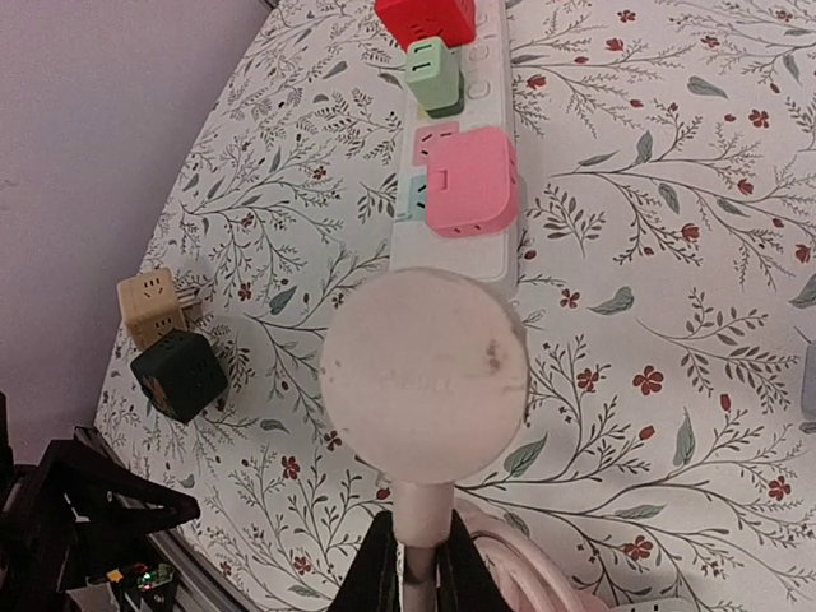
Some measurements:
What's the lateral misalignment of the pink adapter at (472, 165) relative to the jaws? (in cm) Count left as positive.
-3.7
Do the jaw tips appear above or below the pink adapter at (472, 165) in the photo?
below
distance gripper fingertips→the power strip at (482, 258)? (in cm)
17.9
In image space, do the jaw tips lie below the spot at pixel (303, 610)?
no
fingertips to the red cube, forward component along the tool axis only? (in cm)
28.0
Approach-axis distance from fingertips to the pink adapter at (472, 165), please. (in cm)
19.4
